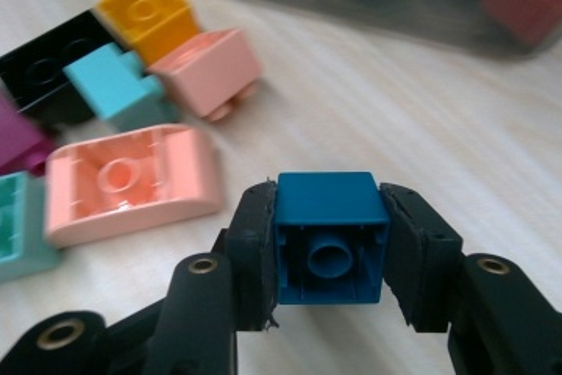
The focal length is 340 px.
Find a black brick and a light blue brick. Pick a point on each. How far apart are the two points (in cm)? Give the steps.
Black brick: pixel (38, 74), depth ≈ 14.2 cm
Light blue brick: pixel (114, 82), depth ≈ 12.5 cm
Offset across the image ≈ 4.3 cm
Depth offset = 14.2 − 12.5 = 1.7 cm
Straight-line distance = √(offset across the image² + depth offset²) = √(4.3² + 1.7²) = 4.6 cm
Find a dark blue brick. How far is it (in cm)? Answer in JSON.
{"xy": [328, 235], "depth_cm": 8.8}
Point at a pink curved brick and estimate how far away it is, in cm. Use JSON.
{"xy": [128, 183], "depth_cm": 12.7}
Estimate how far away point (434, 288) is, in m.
0.072
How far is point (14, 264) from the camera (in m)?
0.114
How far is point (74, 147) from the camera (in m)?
0.123
